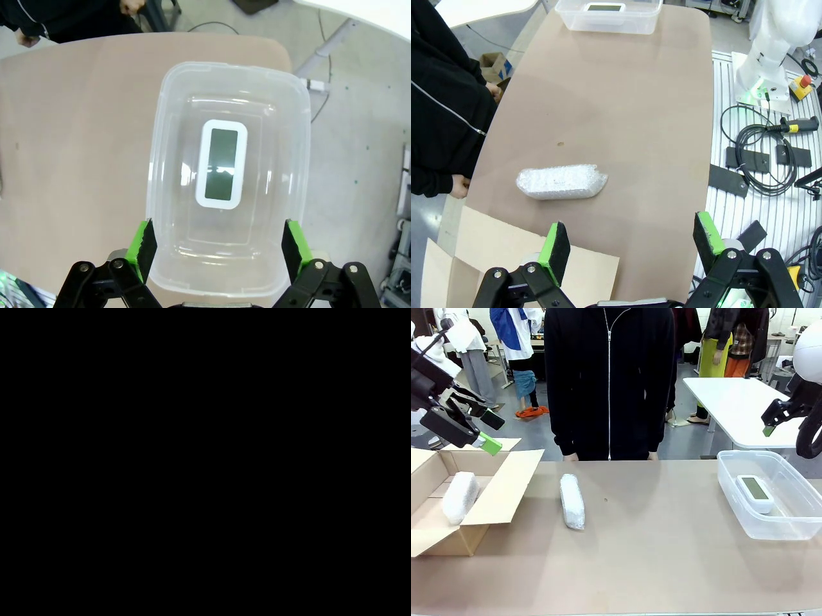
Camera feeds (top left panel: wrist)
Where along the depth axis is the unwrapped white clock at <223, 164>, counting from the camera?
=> 350 millimeters.
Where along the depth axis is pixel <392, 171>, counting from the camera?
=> 1215 millimeters.
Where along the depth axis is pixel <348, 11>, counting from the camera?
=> 398 millimeters.
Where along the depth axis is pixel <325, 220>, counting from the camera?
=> 1234 millimeters.
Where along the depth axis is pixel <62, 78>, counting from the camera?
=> 412 millimeters.
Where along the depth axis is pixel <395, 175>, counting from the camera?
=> 1214 millimeters.
